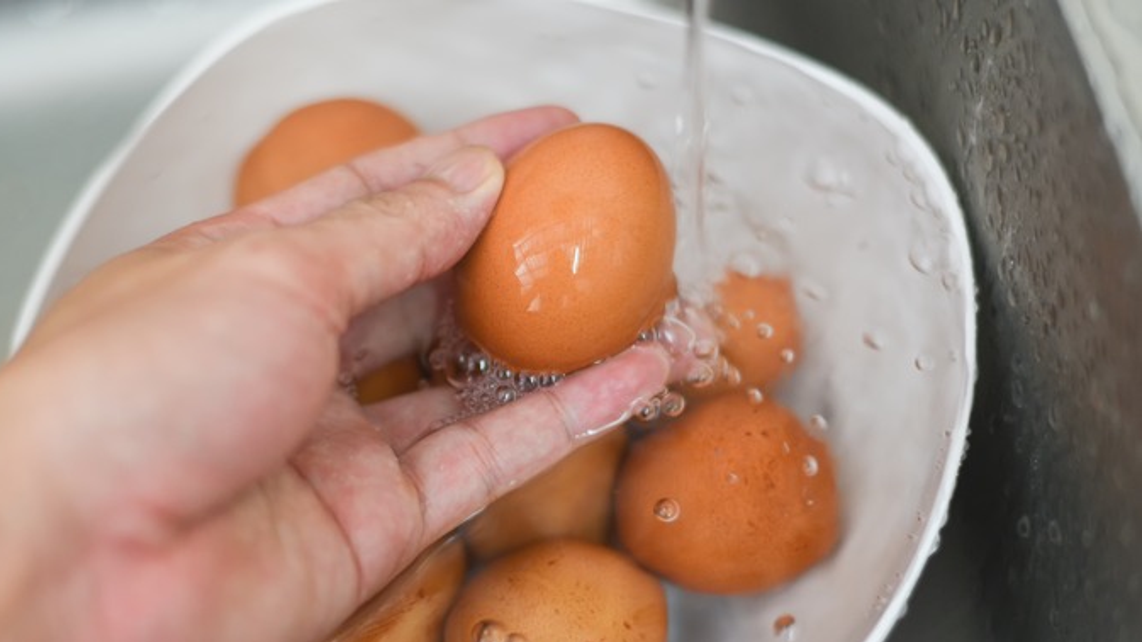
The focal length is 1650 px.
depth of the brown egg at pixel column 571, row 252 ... 33.4 cm
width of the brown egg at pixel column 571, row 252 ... 4.0 cm
